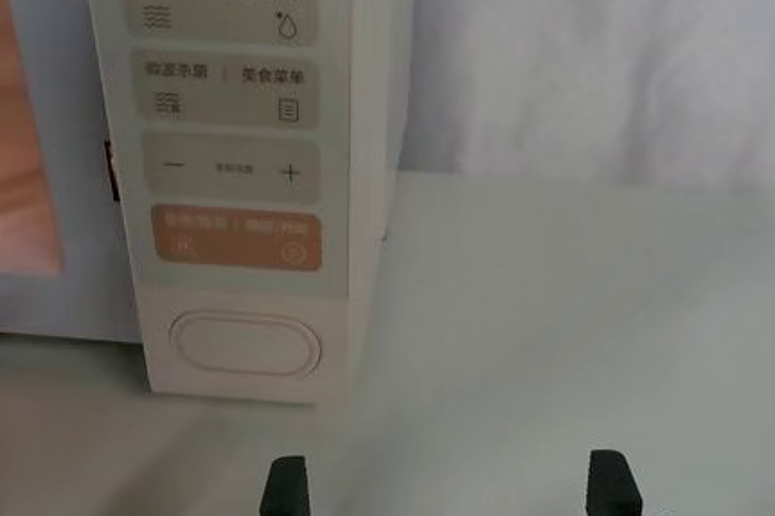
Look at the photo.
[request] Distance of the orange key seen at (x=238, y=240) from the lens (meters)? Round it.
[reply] 0.24
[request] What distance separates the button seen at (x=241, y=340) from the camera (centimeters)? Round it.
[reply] 26
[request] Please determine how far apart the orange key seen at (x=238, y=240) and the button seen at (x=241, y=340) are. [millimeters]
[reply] 44
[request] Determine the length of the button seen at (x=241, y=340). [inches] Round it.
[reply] 2
